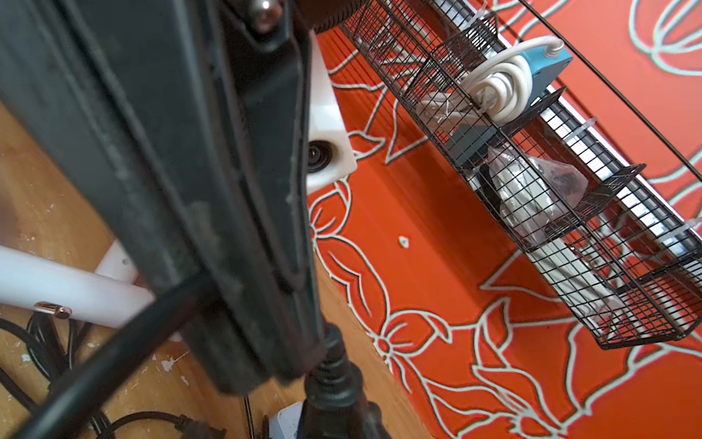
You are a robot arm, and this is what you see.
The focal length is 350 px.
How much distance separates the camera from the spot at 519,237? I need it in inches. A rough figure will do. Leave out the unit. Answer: 18
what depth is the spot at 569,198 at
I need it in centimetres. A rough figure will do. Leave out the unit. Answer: 46
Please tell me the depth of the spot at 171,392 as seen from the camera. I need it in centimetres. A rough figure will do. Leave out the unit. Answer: 28
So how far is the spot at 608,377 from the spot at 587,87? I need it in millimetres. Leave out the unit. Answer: 362
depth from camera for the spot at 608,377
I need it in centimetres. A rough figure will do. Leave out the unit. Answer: 55
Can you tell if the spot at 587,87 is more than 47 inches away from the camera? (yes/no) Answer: no
